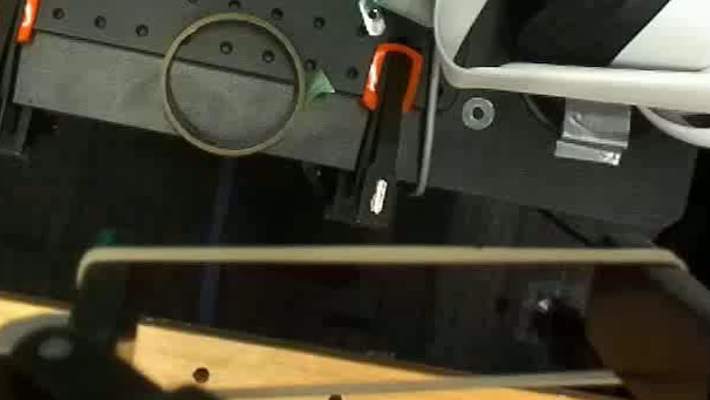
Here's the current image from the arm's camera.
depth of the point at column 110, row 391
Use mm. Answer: 103 mm
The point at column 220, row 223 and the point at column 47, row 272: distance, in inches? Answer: 10.8 in
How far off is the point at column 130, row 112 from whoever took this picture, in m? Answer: 0.492 m
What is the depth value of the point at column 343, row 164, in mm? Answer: 509 mm
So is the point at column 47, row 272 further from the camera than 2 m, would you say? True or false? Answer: false
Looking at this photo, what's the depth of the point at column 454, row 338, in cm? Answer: 130.3 cm
